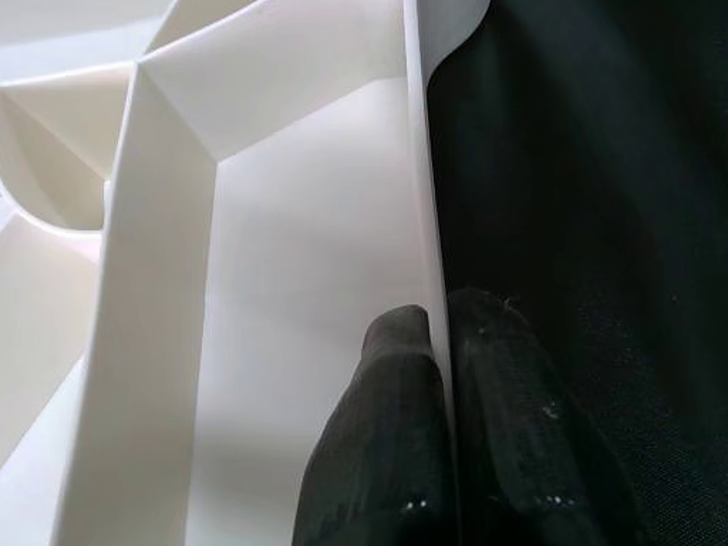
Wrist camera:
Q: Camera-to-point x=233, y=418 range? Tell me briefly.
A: Seen from the camera, point x=233, y=418 lies at a depth of 11.9 cm.
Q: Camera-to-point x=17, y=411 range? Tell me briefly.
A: Seen from the camera, point x=17, y=411 lies at a depth of 13.6 cm.
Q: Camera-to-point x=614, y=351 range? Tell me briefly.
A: Seen from the camera, point x=614, y=351 lies at a depth of 9.8 cm.
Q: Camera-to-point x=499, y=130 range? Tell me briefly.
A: Seen from the camera, point x=499, y=130 lies at a depth of 12.5 cm.
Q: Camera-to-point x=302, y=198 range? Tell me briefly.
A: Seen from the camera, point x=302, y=198 lies at a depth of 14.2 cm.
